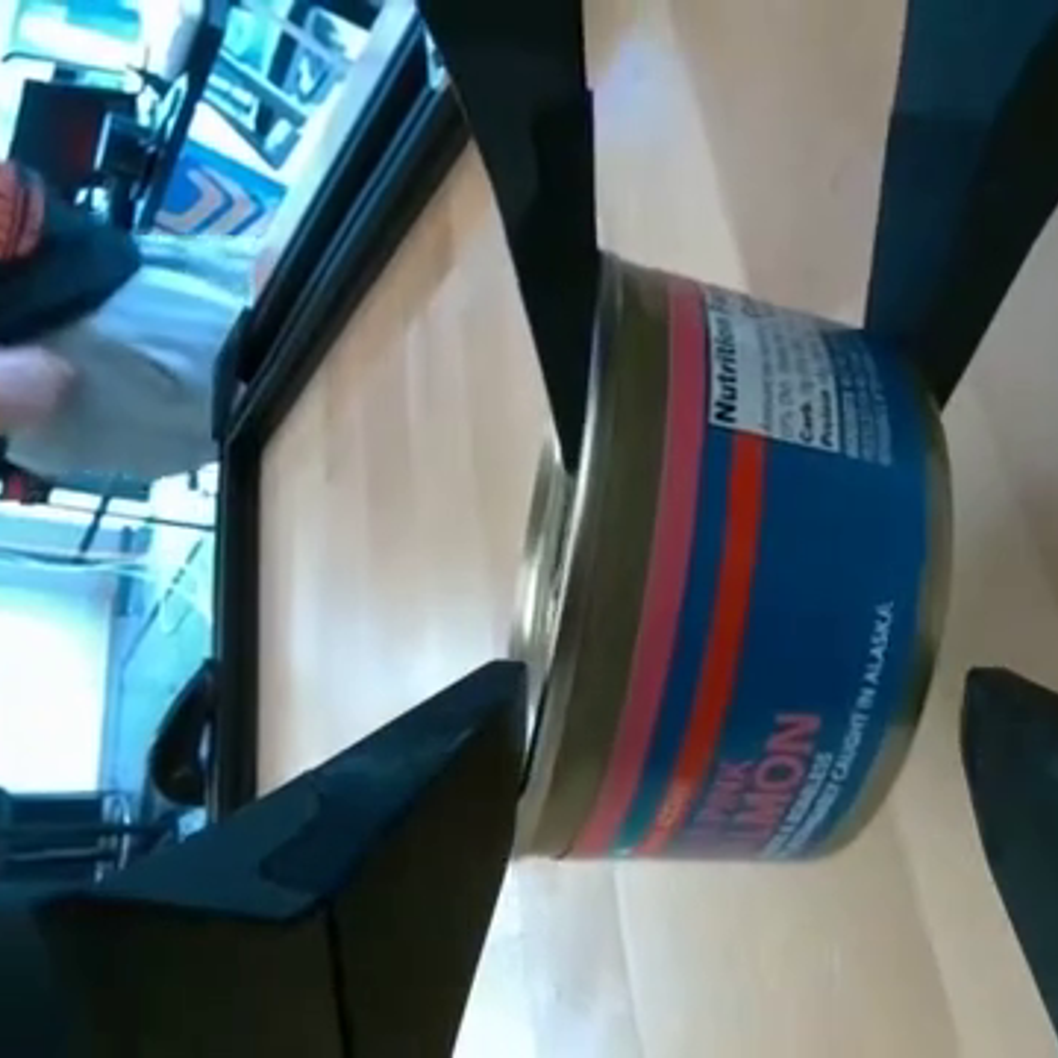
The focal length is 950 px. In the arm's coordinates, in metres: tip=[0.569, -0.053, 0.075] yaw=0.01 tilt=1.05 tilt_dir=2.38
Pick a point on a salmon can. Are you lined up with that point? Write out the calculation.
Salmon can: at (736, 542)
Where the gripper would land if it went straight down: (751, 704)
Gap right in the image ~ 0.010 m
Gap up in the image ~ 0.015 m
Image right, in the arm's axes = (cos(yaw), sin(yaw)) = (cos(0.01), sin(0.01)) = (1.000, 0.010)
Image up, in the arm's axes = (-sin(yaw), cos(yaw)) = (-0.010, 1.000)
Move = gap right * image right + gap up * image up = 0.010 * (1.000, 0.010) + 0.015 * (-0.010, 1.000) = (0.010, 0.015) m
Goal = tip + move = (0.569, -0.053) + (0.010, 0.015) = (0.579, -0.038) m
Distance to move = sqrt(0.010**2 + 0.015**2) = 0.018 m
Lined up (within 0.02 m)? 0.018 < 0.02, so yes
